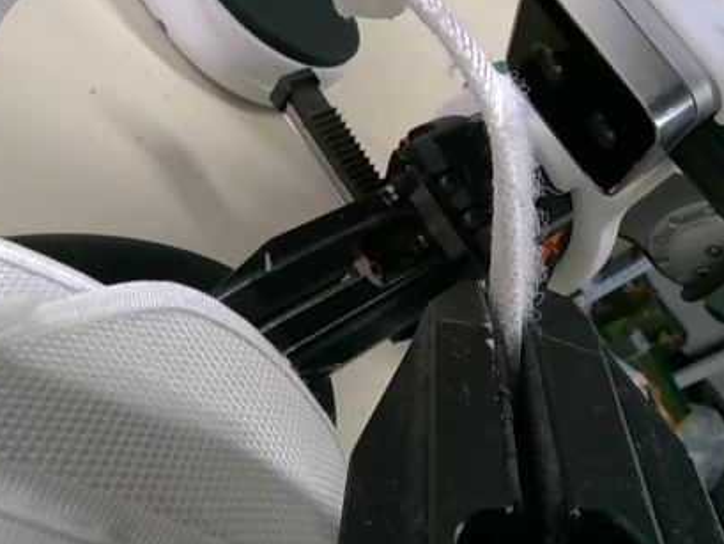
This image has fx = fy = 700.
- camera-to-white strap near (512, 241) distance: 8.3 cm
- nearer to lens (point (202, 435) / point (324, 309)): point (202, 435)
- closest between point (305, 371) and point (184, 15): point (305, 371)
- point (91, 178) distance to camera: 19.4 cm
- point (202, 126) depth estimate: 23.7 cm
